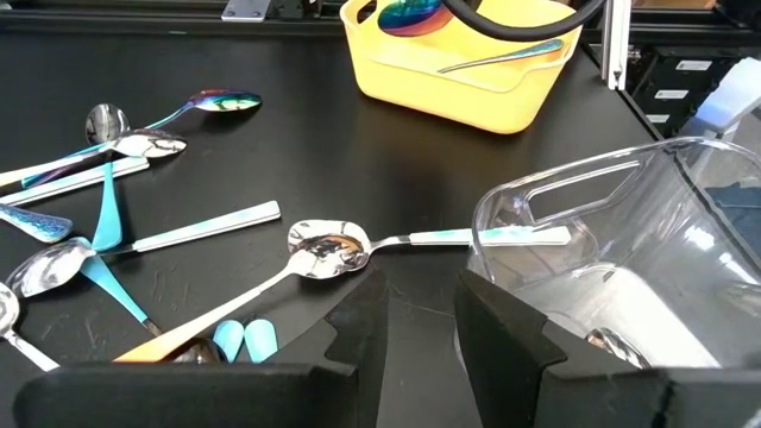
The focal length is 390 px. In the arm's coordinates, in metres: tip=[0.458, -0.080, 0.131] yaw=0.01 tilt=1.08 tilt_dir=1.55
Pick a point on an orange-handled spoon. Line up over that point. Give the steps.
Orange-handled spoon: pixel (218, 314)
Spot straight below the gripper: (389, 414)
Gap right in the picture ≈ -0.102 m
Gap up in the picture ≈ 0.051 m
Picture right, in the arm's axes = (cos(yaw), sin(yaw)) = (cos(0.01), sin(0.01)) = (1.000, 0.010)
Picture up, in the arm's axes = (-sin(yaw), cos(yaw)) = (-0.010, 1.000)
Move = gap right × picture right + gap up × picture up = -0.102 × (1.000, 0.010) + 0.051 × (-0.010, 1.000) = (-0.103, 0.050) m
Target = tip + move = (0.458, -0.080) + (-0.103, 0.050) = (0.355, -0.030) m
Distance to move = √((-0.103)² + 0.050²) = 0.114 m
Lined up before the move (within 0.02 m)? 0.114 ≥ 0.02, so no
